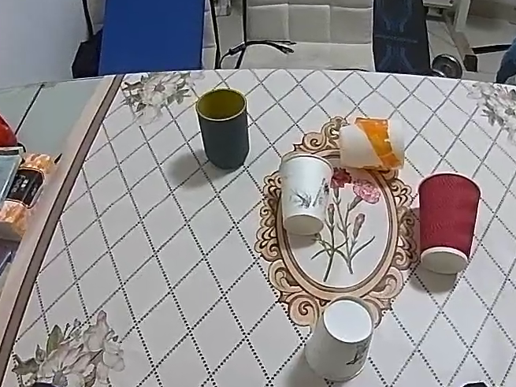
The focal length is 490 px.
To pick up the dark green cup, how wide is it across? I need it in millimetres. approximately 67 millimeters
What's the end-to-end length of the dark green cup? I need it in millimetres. approximately 122 millimeters
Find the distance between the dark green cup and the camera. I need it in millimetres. approximately 684 millimeters
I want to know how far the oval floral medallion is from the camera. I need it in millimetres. approximately 629 millimeters
